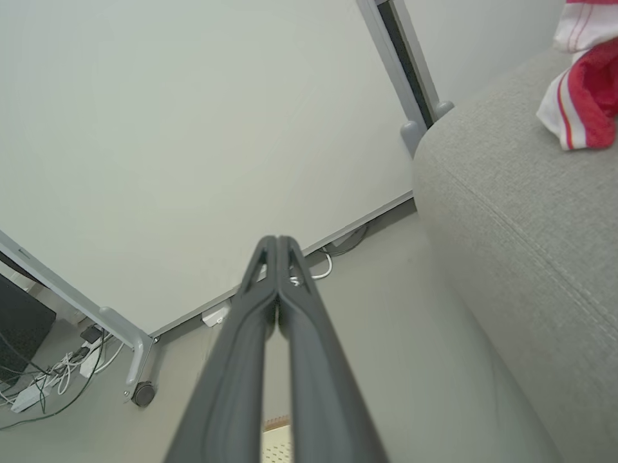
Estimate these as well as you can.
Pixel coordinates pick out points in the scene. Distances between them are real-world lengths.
Measure how far the spot at pixel <215, 128> and the spot at pixel <131, 143> are from each other. Answer: 186 millimetres
Calculate the distance from the spot at pixel <297, 60> to the spot at pixel <80, 430>. Answer: 1242 millimetres
Need depth of the spot at pixel <215, 128> from the camera. Answer: 658 millimetres
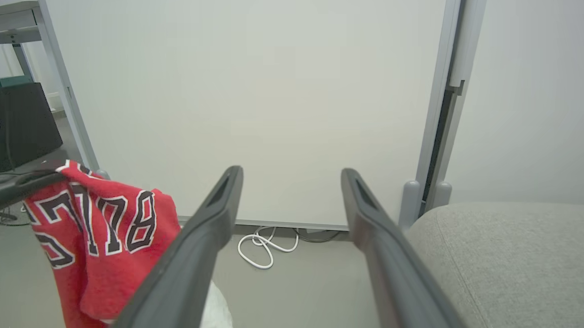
Measure how far the spot at pixel <252, 315> and the spot at pixel <404, 176> are from each other. Answer: 526 millimetres
Calculate the distance from the spot at pixel <220, 8> to the spot at pixel <251, 150>. Answer: 351 millimetres
Need depth of the spot at pixel <404, 176> from the camera. Answer: 667 millimetres
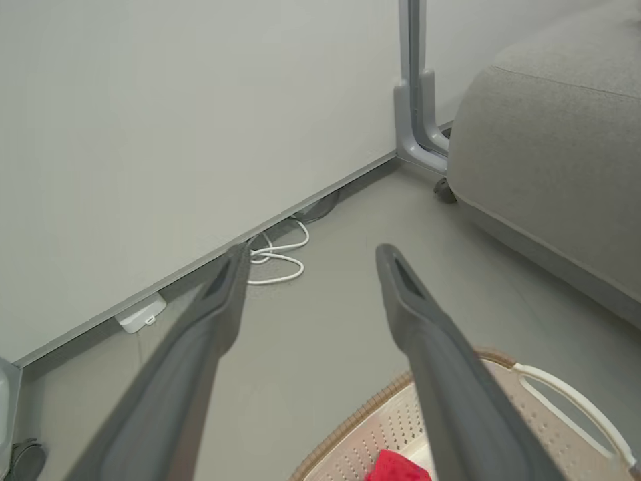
Measure how far the spot at pixel <336, 283> and the spot at pixel <232, 389> are from each other. Answer: 268 millimetres
Calculate the distance from the spot at pixel <165, 274> to the spot at pixel <137, 295>. Answer: 68 millimetres
Need depth of the spot at pixel <127, 21> from the camera. Answer: 422 millimetres
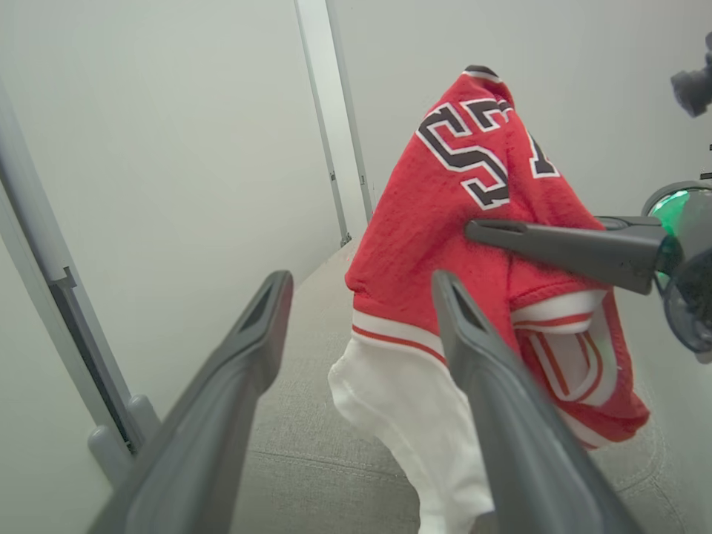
Measure how far the spot at pixel <54, 184> and the spot at pixel <419, 254> are from each other. Answer: 644 millimetres
Calculate the distance from the spot at pixel <526, 421> to the spot at pixel <541, 468>. Answer: 8 millimetres
Need depth of the spot at pixel <54, 184> from the camera. Answer: 568 millimetres
